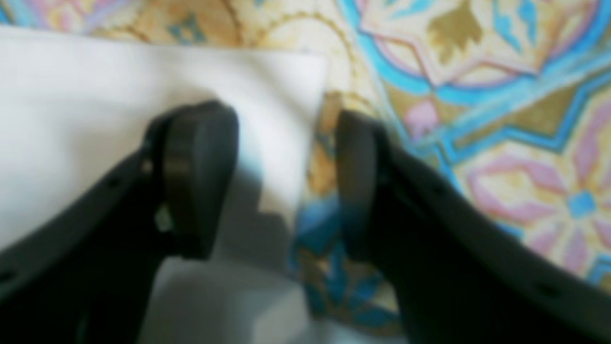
**How far into the scene is the spot at column 70, row 137, counting from the camera? A rough figure will do.**
12 cm.

**depth from camera for the spot at column 589, row 227
A rough figure will do.**
13 cm.

**Depth-wise, the spot at column 371, row 217 or the spot at column 352, row 321: which comes first?**
The spot at column 371, row 217.

